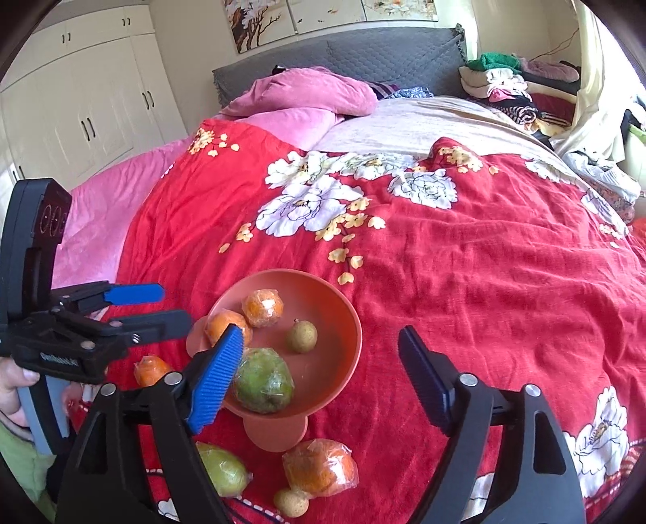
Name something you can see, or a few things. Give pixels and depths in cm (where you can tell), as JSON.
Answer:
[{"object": "bedspread", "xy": [464, 282], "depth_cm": 19.1}, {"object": "grey headboard", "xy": [363, 53]}, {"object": "salmon-pink bowl", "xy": [347, 306], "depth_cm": 19.1}]

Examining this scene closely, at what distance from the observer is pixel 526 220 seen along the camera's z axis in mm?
236

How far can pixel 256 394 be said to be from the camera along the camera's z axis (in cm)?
14.8

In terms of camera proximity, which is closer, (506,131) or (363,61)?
(506,131)

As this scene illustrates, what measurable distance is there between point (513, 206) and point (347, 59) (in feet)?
6.127

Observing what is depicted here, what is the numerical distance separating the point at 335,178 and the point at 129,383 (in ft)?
1.399

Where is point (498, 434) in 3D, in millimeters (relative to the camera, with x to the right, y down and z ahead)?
(112, 106, 96)

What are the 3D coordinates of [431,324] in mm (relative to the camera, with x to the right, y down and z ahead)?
(88, 46, 177)

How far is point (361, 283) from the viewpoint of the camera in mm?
236

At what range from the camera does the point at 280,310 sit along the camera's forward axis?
21.5 cm

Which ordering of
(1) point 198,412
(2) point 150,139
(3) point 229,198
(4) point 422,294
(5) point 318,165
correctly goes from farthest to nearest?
(2) point 150,139
(5) point 318,165
(3) point 229,198
(4) point 422,294
(1) point 198,412

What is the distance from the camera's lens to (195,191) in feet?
1.239

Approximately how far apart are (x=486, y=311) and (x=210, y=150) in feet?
1.610

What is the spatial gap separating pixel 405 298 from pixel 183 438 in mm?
198

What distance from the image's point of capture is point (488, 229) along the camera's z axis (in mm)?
225

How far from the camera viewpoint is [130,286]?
0.175 meters

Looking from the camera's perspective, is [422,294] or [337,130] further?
[337,130]

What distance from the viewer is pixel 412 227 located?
10.26 inches
